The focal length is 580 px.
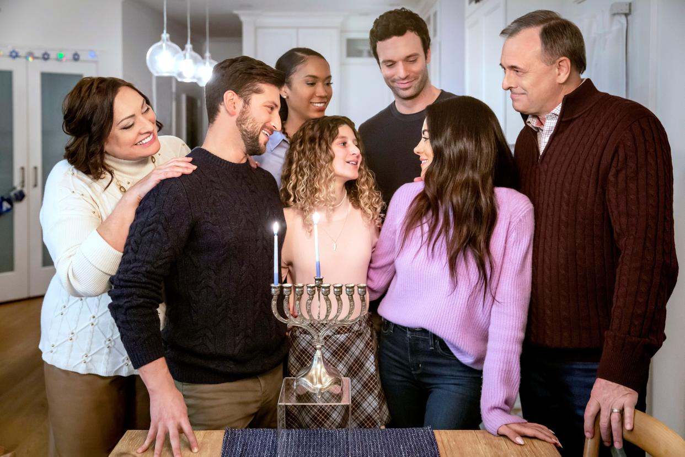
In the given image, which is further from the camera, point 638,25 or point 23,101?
point 23,101

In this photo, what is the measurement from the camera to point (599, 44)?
2490mm

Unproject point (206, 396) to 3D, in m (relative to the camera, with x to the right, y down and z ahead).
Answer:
(-0.35, 0.43, 1.52)

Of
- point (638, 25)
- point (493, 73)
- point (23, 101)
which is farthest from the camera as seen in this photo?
point (23, 101)

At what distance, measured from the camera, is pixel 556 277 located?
1576mm

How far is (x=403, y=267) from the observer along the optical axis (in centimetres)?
167

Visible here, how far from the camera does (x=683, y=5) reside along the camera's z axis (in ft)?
6.97

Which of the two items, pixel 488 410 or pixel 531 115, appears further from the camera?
pixel 531 115

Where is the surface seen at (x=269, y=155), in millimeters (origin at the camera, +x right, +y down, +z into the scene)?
(-287, -285, 2297)

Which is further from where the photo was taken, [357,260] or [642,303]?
[357,260]

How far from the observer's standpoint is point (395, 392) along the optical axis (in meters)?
1.69

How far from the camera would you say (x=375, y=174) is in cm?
239

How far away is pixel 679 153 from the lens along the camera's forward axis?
7.11 ft

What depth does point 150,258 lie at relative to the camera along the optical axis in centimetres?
134

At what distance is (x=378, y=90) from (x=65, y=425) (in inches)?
280

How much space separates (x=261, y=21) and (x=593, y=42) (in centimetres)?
616

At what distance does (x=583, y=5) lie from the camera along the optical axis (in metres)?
2.79

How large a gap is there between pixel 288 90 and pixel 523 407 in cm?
154

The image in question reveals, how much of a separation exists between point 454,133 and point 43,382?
3338mm

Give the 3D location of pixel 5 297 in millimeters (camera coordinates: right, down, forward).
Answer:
(-3348, 683, 5809)

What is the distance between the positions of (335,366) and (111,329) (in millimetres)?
664

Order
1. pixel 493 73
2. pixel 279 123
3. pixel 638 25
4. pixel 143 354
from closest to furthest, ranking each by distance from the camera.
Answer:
1. pixel 143 354
2. pixel 279 123
3. pixel 638 25
4. pixel 493 73

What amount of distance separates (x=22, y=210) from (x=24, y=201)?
92 millimetres
